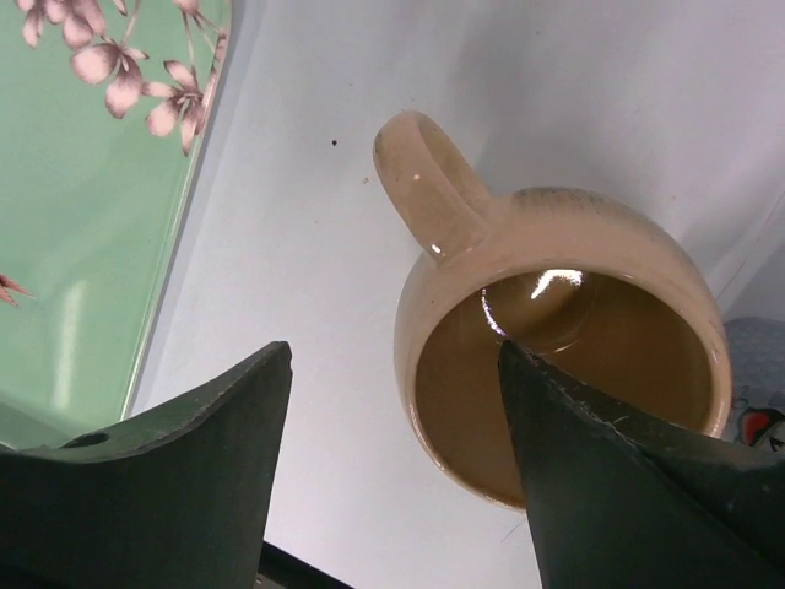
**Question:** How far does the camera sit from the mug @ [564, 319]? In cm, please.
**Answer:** 20.4 centimeters.

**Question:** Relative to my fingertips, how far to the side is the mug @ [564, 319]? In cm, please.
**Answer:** 7.2 centimeters to the right.

